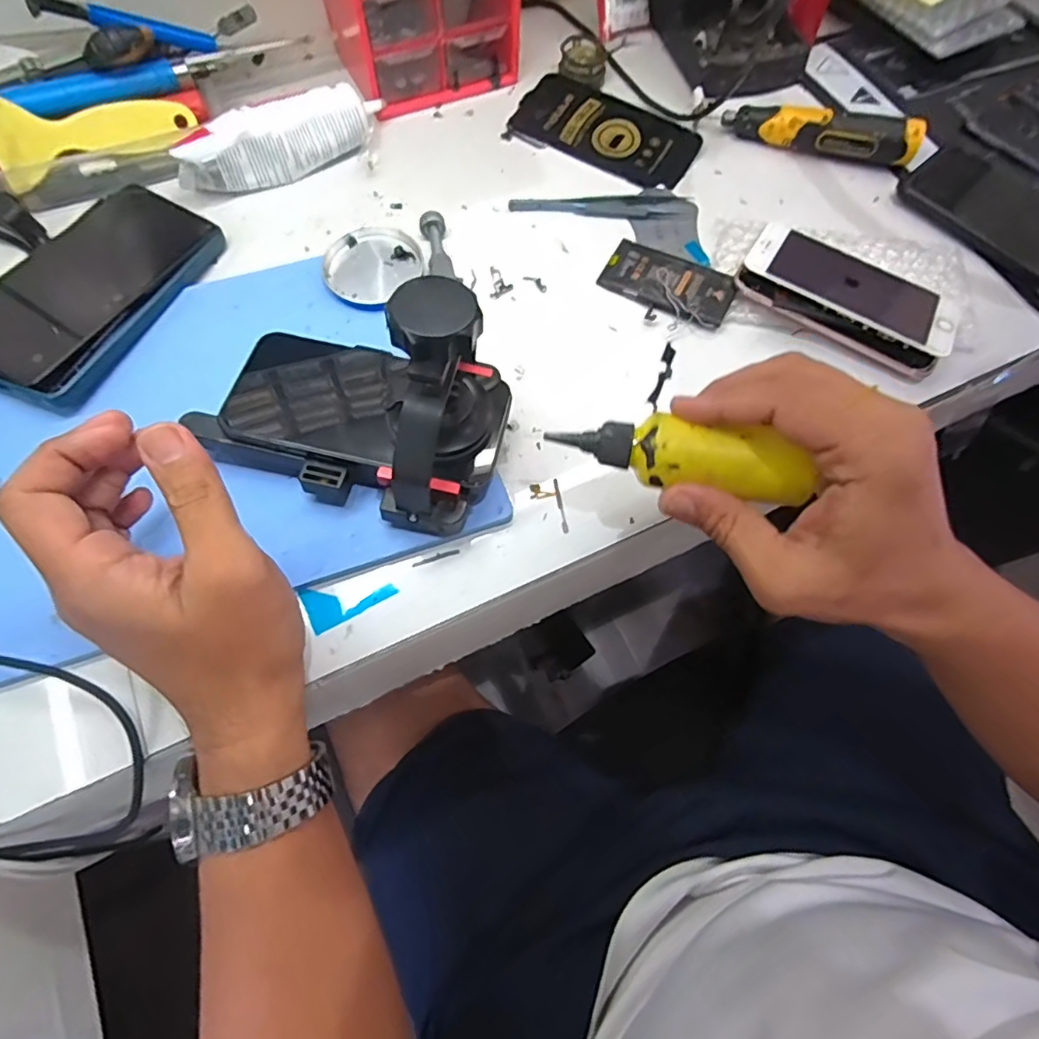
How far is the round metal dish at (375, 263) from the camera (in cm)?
37.8
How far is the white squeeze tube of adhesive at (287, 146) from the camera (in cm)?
40.6
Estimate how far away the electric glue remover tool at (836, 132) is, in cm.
43.5
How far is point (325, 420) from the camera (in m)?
0.241
